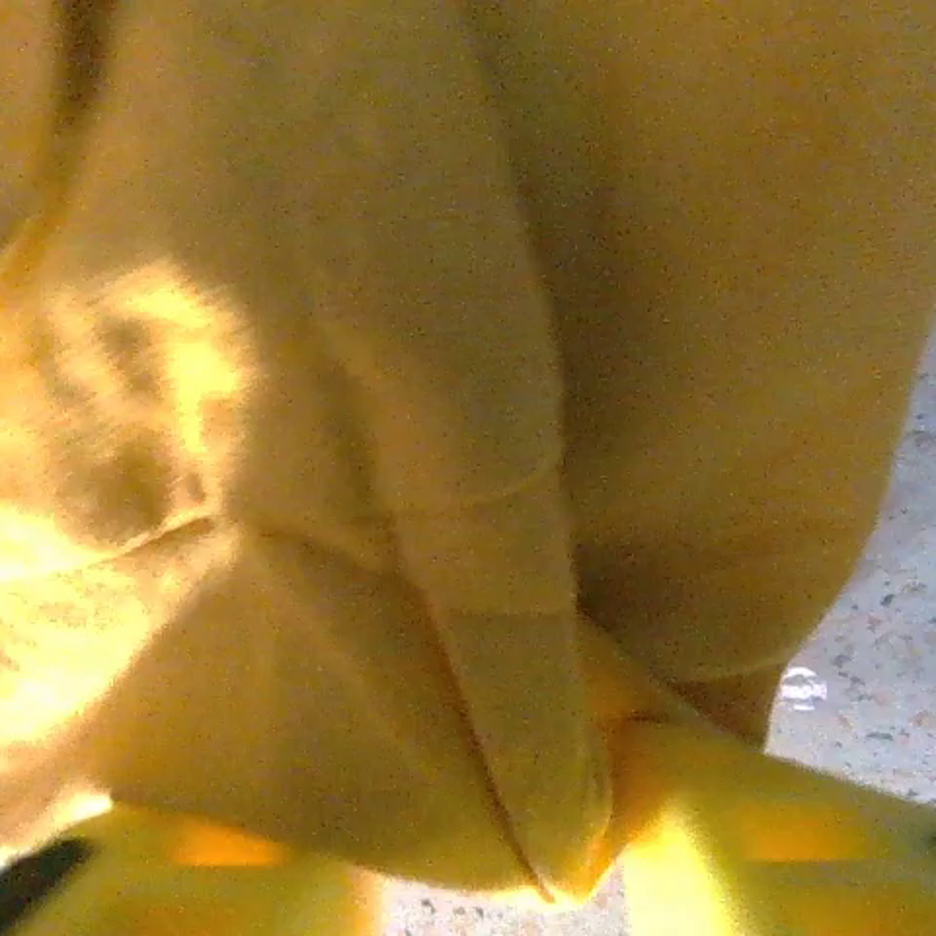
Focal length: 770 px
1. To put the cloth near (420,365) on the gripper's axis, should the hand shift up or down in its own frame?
up
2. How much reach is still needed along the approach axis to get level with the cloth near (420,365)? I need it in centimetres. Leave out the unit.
0.9
